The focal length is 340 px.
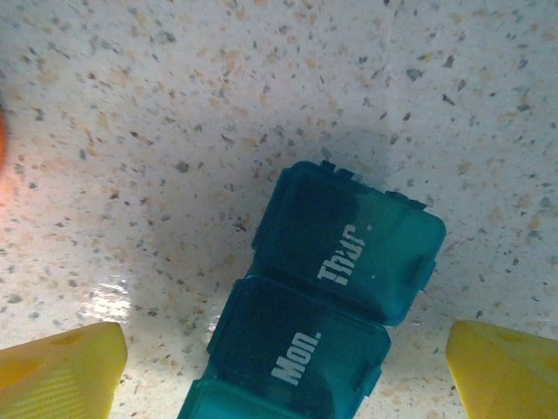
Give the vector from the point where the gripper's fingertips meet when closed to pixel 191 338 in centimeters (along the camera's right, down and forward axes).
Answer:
(-2.9, 0.5, 1.4)

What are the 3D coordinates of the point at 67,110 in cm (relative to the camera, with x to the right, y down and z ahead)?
(-6.3, -3.0, 10.1)

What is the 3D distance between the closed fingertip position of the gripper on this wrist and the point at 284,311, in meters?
0.015

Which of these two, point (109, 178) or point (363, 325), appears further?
point (109, 178)

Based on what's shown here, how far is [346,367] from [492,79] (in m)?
0.086

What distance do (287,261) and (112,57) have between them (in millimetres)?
78

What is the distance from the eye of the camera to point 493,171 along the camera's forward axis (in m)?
0.096

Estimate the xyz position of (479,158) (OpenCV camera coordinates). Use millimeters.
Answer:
(57, -15, 96)

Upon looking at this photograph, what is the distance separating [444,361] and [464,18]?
0.099m

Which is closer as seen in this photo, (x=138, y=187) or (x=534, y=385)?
(x=534, y=385)

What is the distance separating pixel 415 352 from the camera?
0.341 ft

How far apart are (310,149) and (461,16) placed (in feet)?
0.178

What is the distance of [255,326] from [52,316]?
0.072 metres

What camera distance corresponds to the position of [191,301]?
0.106 meters

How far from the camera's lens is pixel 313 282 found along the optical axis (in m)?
0.082

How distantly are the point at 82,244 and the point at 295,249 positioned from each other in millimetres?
69

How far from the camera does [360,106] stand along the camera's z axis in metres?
0.096

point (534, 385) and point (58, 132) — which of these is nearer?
point (534, 385)

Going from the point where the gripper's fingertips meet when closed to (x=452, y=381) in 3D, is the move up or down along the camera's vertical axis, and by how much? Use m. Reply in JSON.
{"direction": "down", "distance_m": 0.018}

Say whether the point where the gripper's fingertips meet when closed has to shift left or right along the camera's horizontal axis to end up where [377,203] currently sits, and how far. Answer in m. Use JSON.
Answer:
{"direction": "right", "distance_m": 0.021}

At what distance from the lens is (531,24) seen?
0.091m

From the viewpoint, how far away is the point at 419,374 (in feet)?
0.343

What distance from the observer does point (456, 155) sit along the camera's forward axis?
0.316 ft

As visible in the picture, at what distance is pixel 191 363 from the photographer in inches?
4.26

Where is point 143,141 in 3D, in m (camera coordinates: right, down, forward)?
(-0.040, -0.021, 0.101)
